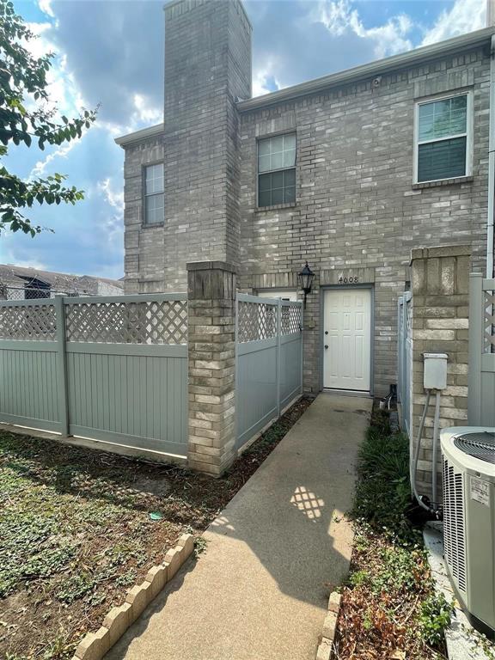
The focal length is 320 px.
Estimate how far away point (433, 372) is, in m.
2.469
